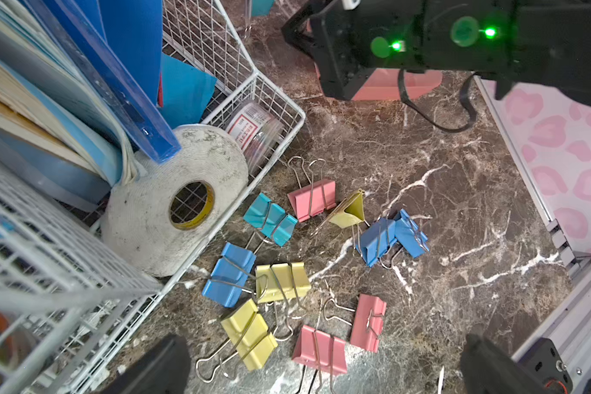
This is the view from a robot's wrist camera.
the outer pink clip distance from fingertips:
9 inches.
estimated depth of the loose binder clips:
12 inches.
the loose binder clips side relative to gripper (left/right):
Left.
